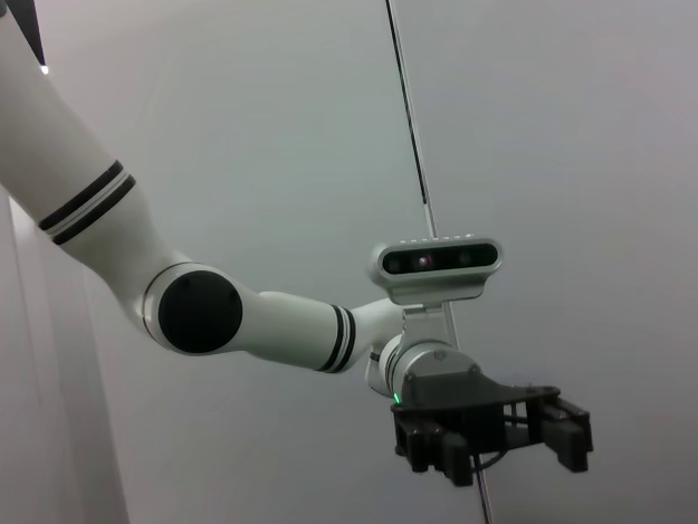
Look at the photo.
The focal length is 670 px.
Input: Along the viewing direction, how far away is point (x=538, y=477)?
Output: around 26.1 inches
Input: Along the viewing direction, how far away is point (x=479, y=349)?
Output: around 26.3 inches
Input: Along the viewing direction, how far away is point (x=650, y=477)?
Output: around 26.5 inches
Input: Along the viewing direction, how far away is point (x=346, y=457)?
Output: around 26.2 inches
